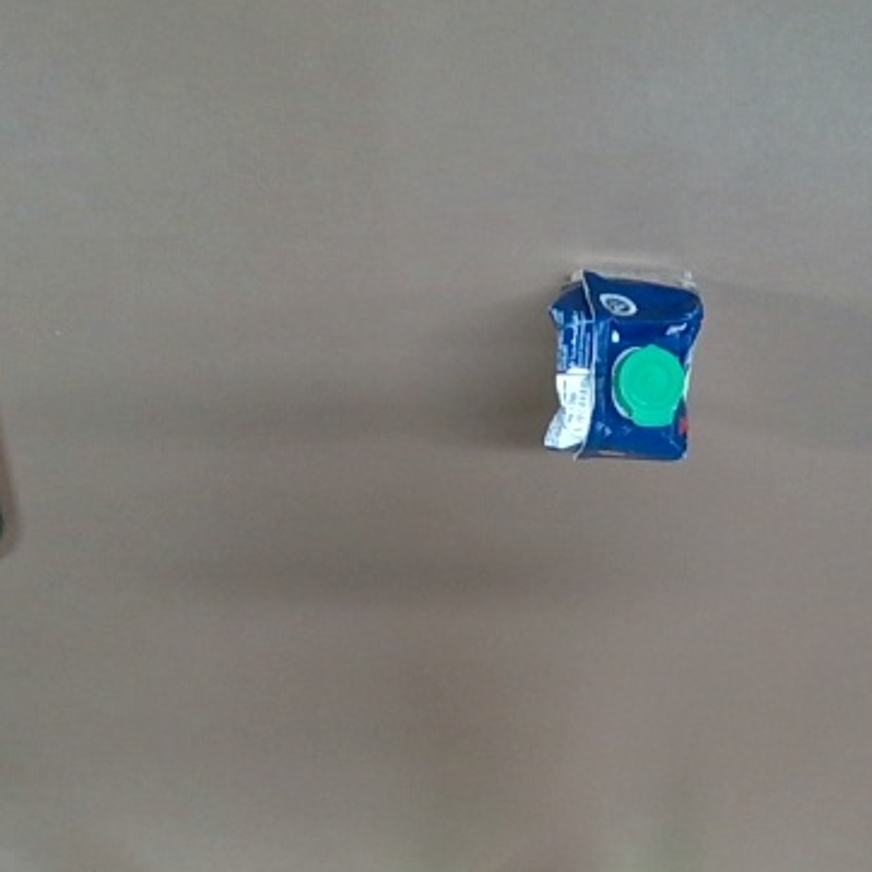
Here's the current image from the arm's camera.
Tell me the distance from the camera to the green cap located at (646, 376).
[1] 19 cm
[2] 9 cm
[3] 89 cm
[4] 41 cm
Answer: 4
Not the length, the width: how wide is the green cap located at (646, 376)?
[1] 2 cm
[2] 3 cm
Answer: 2
